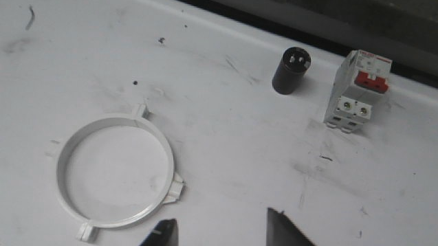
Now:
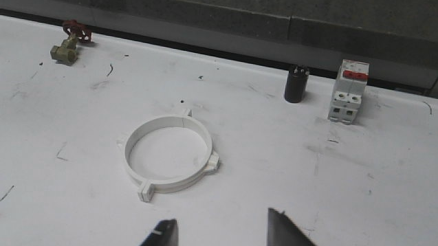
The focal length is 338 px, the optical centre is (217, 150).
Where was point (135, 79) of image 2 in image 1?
[67, 38]
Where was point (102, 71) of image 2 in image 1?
[18, 20]
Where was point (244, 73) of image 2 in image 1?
[222, 38]
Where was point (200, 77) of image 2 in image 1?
[161, 40]
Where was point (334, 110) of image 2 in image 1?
[334, 118]
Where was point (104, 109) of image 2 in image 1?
[25, 90]
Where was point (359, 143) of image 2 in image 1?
[357, 162]
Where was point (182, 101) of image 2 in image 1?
[135, 82]
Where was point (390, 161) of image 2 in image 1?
[390, 190]
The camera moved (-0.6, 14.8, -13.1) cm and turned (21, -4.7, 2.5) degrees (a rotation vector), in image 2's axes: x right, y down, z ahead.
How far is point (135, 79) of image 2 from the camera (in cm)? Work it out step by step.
Same point in image 1: (67, 38)
Lens distortion: small
Without the rotation = (67, 38) rotated by (-21, 4.7, -2.5) degrees = (104, 173)
Parallax in y = 173 - 79 = 94 px
Pixels from centre = 173 - 150 = 23 px
Depth = (focal length × move down - pixels from centre × move ahead) / parallax = (338 × 14.8 - 23 × (-13.1)) / 94 = (5002.4 - (-301.3)) / 94 = 5303.7 / 94 = 56.4 cm
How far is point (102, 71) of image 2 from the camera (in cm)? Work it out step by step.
Same point in image 1: (18, 20)
Lens distortion: small
Without the rotation = (18, 20) rotated by (-21, 4.7, -2.5) degrees = (62, 159)
Parallax in y = 159 - 71 = 88 px
Pixels from centre = 159 - 150 = 9 px
Depth = (focal length × move down - pixels from centre × move ahead) / parallax = (338 × 14.8 - 9 × (-13.1)) / 88 = (5002.4 - (-117.9)) / 88 = 5120.3 / 88 = 58.2 cm
